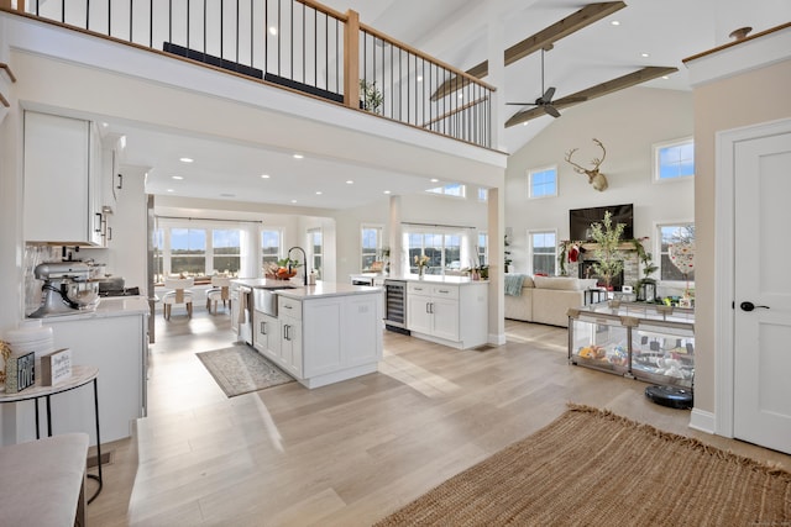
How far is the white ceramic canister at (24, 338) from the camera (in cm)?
177.5
